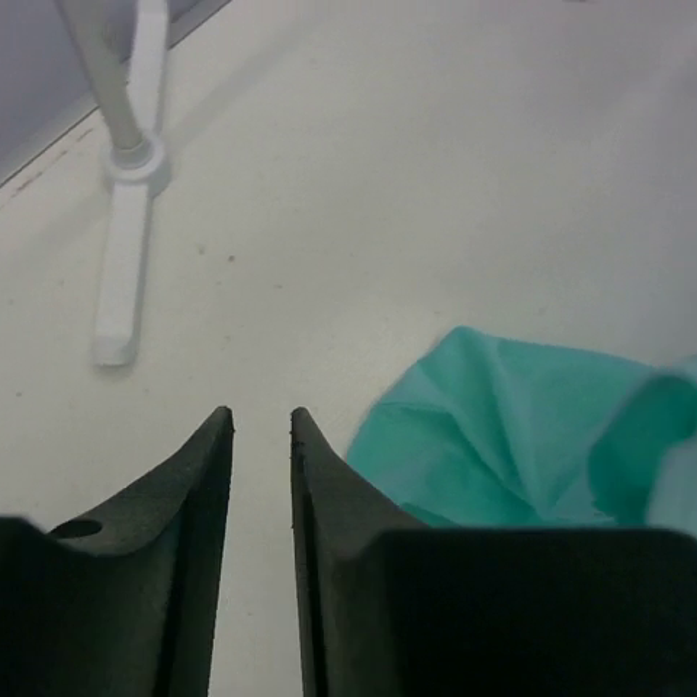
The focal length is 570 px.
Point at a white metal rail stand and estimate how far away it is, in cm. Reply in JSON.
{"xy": [137, 166], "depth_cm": 47.5}
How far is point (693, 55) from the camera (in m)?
0.528
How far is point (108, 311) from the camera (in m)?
0.441
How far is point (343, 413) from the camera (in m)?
0.430
